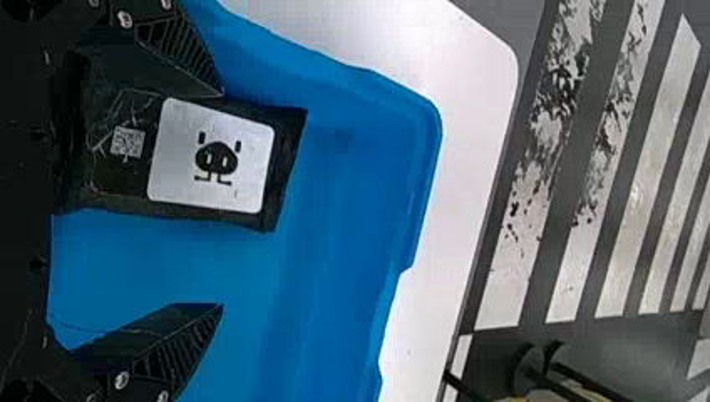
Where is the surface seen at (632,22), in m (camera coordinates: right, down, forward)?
(1.652, -1.059, 2.143)

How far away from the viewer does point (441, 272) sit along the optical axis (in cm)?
39.7

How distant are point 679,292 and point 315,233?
5.061 metres

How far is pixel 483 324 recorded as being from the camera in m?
1.846

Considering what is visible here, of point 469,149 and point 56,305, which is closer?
point 56,305

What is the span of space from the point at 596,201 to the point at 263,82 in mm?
2650

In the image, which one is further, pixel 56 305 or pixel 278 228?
pixel 278 228

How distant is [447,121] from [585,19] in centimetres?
203.6

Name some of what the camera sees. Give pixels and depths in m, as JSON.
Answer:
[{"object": "packet", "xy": [208, 154], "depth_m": 0.216}]

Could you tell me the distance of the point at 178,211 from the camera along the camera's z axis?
0.700ft

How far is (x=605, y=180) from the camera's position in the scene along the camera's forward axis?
7.667 ft

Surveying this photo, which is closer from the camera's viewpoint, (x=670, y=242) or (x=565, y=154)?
(x=565, y=154)

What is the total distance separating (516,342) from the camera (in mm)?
2082

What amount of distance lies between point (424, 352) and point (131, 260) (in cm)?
31.3

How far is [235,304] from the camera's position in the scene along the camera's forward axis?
0.276m

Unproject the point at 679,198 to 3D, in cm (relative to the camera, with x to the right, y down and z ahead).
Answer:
(294.1, -1.0, 326.2)

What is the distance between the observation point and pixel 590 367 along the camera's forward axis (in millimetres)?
2803

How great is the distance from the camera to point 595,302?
2625 mm
